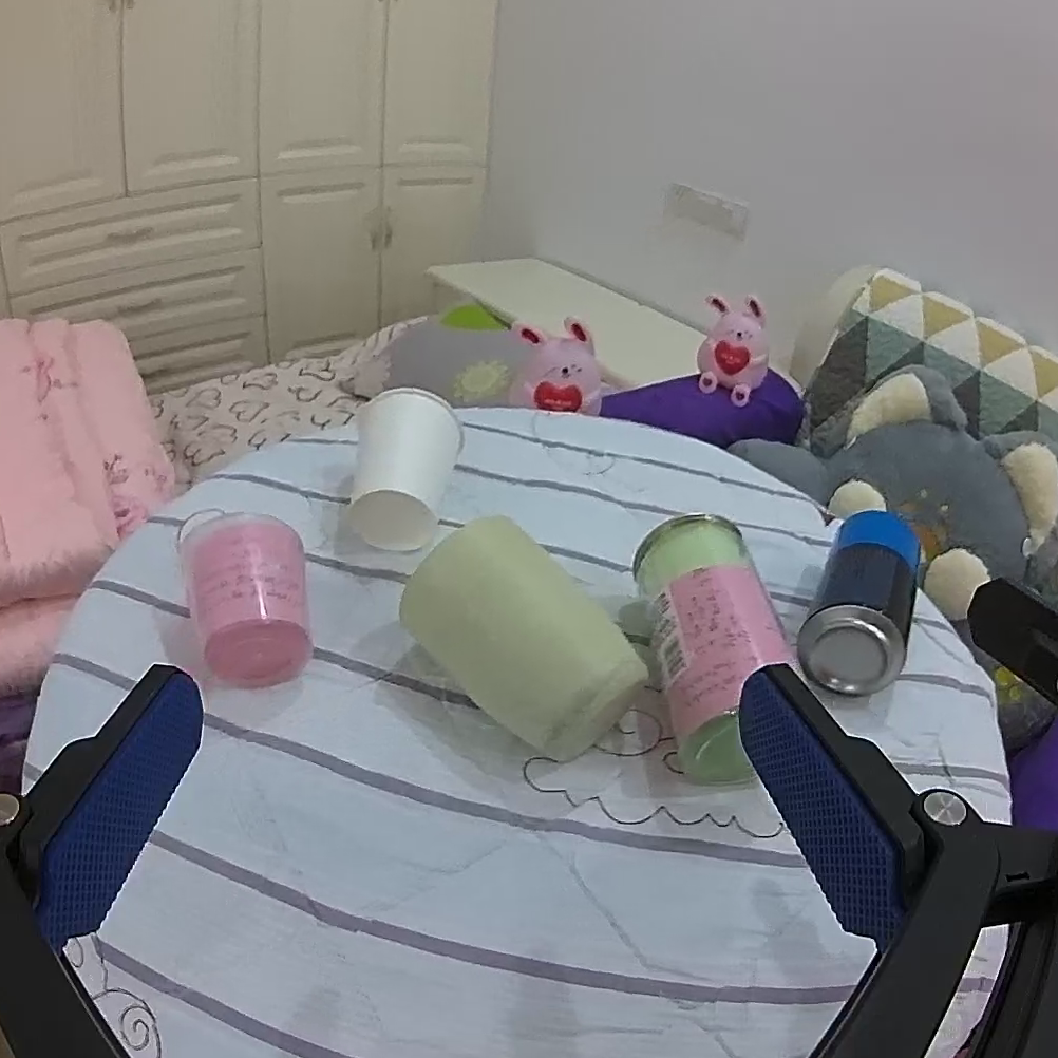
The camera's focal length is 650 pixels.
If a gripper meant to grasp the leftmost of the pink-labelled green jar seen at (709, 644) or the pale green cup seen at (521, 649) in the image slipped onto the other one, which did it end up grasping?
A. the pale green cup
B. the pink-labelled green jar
B.
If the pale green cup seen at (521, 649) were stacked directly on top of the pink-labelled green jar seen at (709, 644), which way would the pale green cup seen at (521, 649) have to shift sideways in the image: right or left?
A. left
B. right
B.
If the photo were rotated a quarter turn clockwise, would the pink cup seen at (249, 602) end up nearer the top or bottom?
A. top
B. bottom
A.
